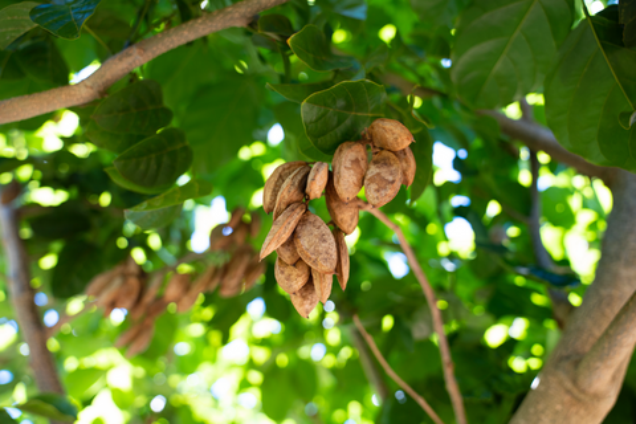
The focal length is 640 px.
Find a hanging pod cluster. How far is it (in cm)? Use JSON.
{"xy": [339, 192], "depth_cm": 40.6}
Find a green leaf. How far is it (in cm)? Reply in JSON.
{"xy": [175, 196], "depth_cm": 52.4}
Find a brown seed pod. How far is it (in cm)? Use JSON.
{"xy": [341, 210], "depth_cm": 41.5}
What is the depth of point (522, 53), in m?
0.64
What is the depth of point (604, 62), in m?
0.56
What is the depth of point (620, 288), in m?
0.62
